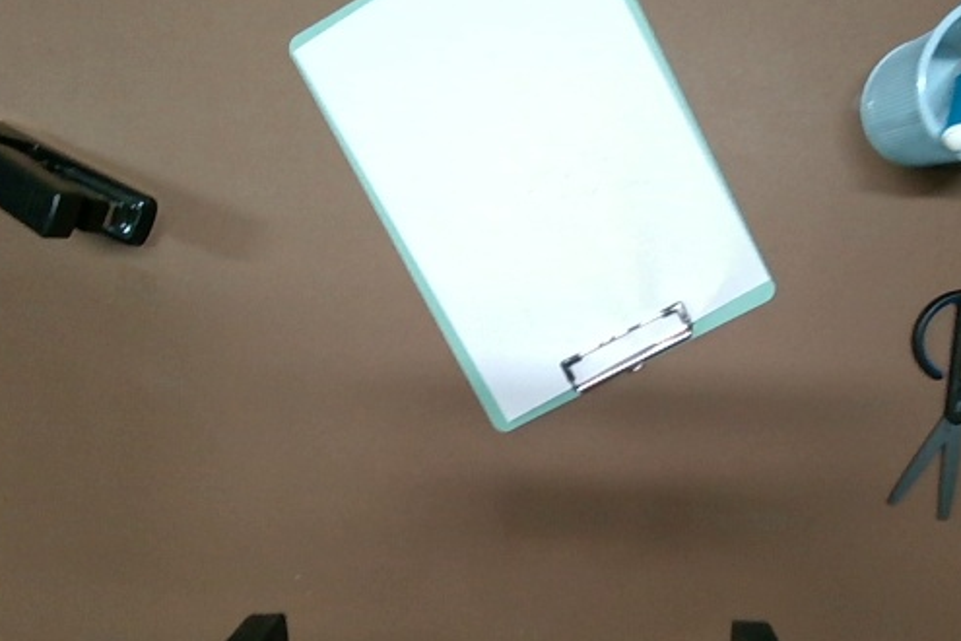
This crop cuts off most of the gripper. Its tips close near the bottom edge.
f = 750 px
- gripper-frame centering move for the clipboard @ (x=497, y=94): left 31mm and up 202mm
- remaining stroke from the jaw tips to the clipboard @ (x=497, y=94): 371mm
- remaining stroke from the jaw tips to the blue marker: 241mm
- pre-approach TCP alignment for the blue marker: right 218mm and up 156mm
